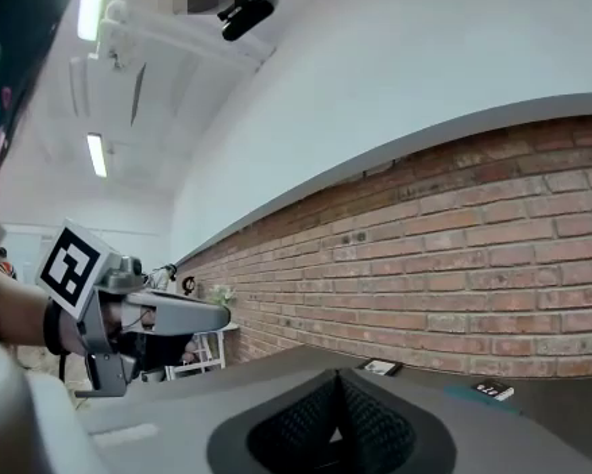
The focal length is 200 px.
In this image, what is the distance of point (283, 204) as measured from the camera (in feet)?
3.361

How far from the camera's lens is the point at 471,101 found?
0.345m

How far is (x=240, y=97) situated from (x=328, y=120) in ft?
4.664

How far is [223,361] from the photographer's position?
1474 millimetres

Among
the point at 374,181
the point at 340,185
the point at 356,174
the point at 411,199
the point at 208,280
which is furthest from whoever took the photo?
the point at 208,280

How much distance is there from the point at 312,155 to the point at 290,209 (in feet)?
1.143

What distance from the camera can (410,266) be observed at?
1.779 ft

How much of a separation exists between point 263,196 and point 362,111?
1.978 feet

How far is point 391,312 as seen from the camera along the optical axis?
0.561 m

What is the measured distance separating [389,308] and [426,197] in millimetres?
370

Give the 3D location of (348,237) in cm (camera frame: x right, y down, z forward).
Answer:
(19.6, -0.3, 75.2)

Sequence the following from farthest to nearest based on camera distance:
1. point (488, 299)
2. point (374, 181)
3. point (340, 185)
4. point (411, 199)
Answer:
point (340, 185) → point (374, 181) → point (411, 199) → point (488, 299)

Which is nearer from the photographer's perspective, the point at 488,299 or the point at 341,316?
the point at 488,299

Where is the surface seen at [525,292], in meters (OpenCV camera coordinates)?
(0.536, 0.110, 0.283)

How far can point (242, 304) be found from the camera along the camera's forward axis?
4.644ft

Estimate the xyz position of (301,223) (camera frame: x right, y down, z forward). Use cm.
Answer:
(2.5, -6.5, 98.6)

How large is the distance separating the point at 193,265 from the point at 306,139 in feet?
8.478

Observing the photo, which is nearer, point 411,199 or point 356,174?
point 411,199

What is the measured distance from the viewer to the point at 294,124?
0.922m

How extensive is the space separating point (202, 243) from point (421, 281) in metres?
1.852

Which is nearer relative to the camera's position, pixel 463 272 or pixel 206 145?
pixel 463 272

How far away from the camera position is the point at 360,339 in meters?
0.632

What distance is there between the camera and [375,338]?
588 mm
